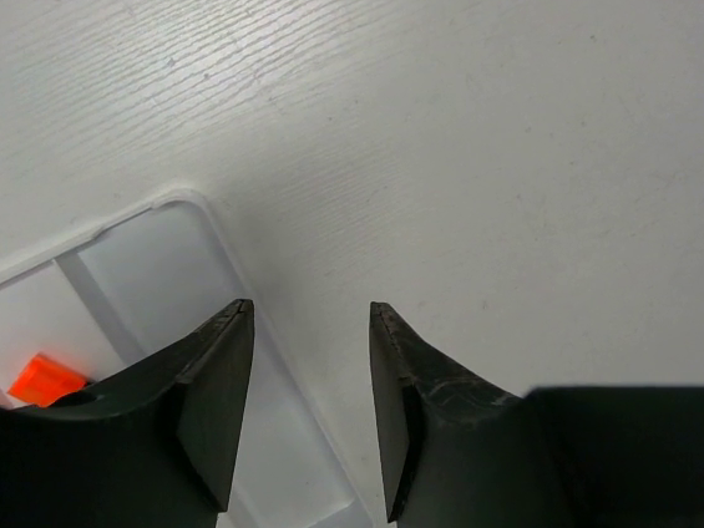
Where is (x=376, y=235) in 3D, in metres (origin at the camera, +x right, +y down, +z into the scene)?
(0.016, -0.018, 0.316)

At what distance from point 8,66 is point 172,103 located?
0.082 meters

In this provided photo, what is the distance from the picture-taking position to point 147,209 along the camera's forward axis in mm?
272

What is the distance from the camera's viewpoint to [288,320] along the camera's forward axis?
1.036 ft

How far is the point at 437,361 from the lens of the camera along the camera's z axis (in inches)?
3.89

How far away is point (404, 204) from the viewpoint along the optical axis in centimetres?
31.6

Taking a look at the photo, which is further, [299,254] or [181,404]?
[299,254]

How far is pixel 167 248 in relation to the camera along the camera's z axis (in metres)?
0.283

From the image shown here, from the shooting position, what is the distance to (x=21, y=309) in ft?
0.882

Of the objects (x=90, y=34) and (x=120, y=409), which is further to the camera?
(x=90, y=34)

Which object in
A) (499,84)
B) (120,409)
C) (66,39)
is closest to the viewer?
(120,409)

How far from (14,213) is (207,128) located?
0.378ft

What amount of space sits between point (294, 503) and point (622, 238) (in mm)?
309

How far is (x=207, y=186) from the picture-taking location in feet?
0.919

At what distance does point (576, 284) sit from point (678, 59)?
6.58 inches

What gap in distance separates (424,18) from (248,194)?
147 millimetres

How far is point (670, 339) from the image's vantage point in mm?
408

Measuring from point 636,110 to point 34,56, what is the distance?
14.66 inches

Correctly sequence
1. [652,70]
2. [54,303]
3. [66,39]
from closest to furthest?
[66,39]
[54,303]
[652,70]

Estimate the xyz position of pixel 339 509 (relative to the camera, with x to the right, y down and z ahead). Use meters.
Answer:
(-0.009, 0.184, 0.367)

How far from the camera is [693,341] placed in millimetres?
414

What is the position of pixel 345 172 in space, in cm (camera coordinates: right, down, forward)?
(-0.4, -5.6, 30.0)
